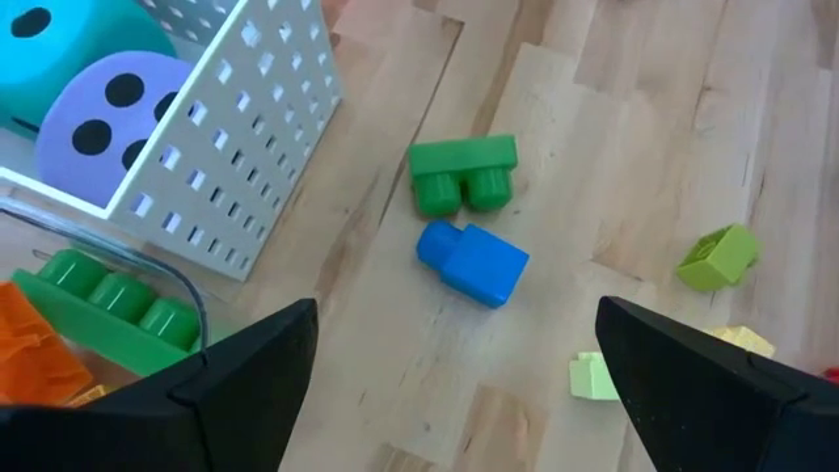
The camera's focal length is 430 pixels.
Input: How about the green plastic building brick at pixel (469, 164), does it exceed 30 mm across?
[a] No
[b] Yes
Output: b
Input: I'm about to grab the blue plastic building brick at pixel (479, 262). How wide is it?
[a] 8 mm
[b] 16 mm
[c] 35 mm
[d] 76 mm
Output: c
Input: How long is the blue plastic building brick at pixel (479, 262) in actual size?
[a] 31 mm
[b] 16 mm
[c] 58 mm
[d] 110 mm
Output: c
